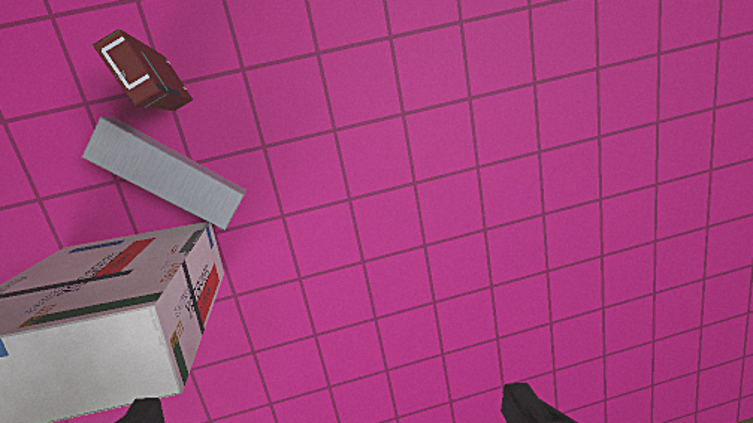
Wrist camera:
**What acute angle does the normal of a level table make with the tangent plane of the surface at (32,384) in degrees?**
90

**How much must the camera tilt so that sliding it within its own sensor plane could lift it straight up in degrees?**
72

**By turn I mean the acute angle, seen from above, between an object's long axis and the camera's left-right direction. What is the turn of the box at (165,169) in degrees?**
32

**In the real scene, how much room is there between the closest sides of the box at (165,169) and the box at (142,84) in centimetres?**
2.5

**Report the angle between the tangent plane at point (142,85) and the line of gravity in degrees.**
90

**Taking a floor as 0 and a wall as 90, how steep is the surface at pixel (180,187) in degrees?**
0

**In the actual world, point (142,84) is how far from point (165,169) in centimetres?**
8.2

